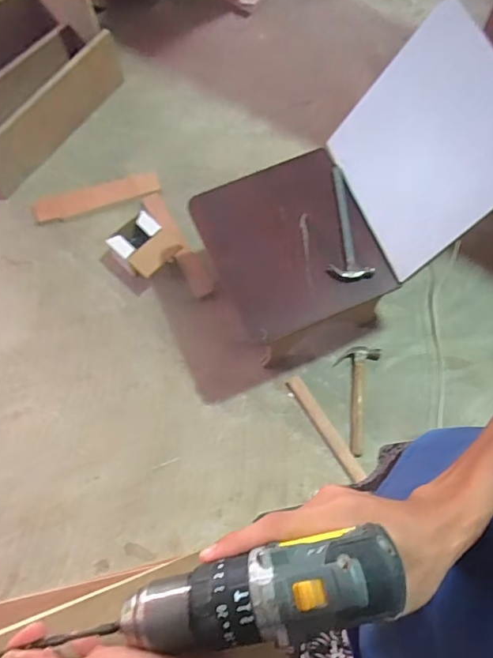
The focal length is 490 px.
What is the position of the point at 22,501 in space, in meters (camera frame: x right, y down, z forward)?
(-0.620, 0.488, 1.355)

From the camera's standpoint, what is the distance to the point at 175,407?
1.448 meters

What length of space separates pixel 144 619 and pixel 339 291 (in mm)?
1008

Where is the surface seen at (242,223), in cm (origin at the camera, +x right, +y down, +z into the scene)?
(-0.4, -25.0, 128.6)

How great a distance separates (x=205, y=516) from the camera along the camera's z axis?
1.311m

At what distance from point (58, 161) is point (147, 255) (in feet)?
1.528

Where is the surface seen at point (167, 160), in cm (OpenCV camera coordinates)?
(-26.1, -55.5, 181.0)

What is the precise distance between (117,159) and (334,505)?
1669mm

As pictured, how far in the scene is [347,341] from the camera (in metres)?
1.515

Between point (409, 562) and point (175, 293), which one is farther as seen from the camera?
point (175, 293)

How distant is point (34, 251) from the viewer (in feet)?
5.513

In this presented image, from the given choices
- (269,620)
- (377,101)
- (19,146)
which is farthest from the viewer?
(19,146)

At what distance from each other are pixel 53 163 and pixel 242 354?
0.851 m

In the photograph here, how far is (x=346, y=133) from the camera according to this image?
1.291m

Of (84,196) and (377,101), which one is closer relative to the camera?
(377,101)

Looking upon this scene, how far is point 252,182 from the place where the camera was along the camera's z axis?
1.333 meters

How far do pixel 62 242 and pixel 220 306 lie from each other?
0.544m

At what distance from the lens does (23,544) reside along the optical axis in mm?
1312

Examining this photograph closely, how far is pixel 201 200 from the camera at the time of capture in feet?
4.301

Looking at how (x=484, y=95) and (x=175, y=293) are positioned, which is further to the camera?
(x=175, y=293)

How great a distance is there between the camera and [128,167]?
69.49 inches

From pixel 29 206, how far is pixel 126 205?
31.0 cm

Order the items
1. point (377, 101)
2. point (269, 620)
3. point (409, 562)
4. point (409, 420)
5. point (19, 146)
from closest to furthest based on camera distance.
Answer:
point (269, 620)
point (409, 562)
point (377, 101)
point (409, 420)
point (19, 146)
